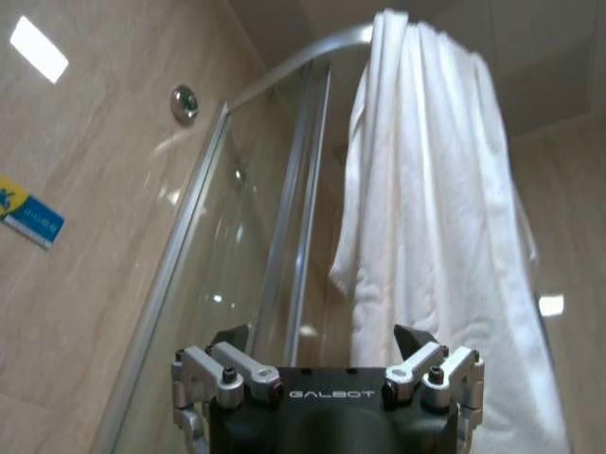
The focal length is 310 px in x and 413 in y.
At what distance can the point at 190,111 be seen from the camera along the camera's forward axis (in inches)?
39.66

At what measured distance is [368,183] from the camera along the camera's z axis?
54.1cm

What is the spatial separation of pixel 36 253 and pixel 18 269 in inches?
1.44

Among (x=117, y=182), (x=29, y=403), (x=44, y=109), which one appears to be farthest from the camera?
(x=117, y=182)

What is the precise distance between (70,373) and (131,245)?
0.251 metres

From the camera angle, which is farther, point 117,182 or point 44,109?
point 117,182

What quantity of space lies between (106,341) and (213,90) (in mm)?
729

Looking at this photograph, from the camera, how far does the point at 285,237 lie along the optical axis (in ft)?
2.112

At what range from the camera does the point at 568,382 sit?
96.7 cm

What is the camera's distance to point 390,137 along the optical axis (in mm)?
579

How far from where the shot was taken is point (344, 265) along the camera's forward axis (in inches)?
22.14

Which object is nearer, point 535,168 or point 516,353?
point 516,353

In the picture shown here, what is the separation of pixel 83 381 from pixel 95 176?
1.175 ft

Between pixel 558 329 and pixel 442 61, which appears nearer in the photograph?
pixel 442 61

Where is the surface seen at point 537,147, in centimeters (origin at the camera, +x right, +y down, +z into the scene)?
(103.6, -28.6, 136.2)

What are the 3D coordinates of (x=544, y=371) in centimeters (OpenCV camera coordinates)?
(33.4, 14.5, 42.4)

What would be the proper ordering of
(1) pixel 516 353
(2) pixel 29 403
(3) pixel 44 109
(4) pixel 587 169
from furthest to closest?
(4) pixel 587 169 → (3) pixel 44 109 → (2) pixel 29 403 → (1) pixel 516 353

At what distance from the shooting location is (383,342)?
0.411m

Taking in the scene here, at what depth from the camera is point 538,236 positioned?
1.208 m

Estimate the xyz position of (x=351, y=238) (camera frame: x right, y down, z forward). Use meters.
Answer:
(0.085, 0.009, 0.567)

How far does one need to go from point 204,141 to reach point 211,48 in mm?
297

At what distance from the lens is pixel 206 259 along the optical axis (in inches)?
35.91

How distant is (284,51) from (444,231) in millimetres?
1063
